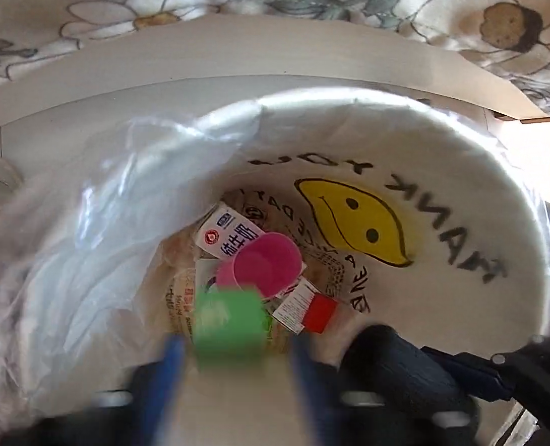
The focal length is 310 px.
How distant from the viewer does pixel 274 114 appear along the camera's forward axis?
0.077 meters

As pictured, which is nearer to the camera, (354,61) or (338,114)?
(338,114)

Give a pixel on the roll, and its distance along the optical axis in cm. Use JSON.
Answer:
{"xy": [402, 369], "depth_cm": 11.0}

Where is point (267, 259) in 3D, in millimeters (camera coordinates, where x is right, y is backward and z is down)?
(-7, -293, 35)

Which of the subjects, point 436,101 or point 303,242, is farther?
point 436,101

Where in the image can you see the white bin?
(533, 212)

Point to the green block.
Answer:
[229,328]

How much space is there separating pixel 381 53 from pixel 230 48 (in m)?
0.174

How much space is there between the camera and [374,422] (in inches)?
2.63

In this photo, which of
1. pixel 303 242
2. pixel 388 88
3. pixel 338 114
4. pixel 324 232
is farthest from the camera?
pixel 388 88

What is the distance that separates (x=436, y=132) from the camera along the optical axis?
9.4cm

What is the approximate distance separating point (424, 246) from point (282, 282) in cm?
14.5

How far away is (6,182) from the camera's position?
25.6 centimetres

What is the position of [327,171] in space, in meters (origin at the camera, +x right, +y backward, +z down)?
(0.033, -0.190, -0.032)

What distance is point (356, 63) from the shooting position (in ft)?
1.037

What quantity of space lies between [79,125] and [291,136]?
0.291 meters

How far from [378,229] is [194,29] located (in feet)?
0.875

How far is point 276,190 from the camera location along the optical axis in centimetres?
26.9

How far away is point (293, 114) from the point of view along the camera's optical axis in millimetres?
82

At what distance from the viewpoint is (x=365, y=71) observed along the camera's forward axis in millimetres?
322
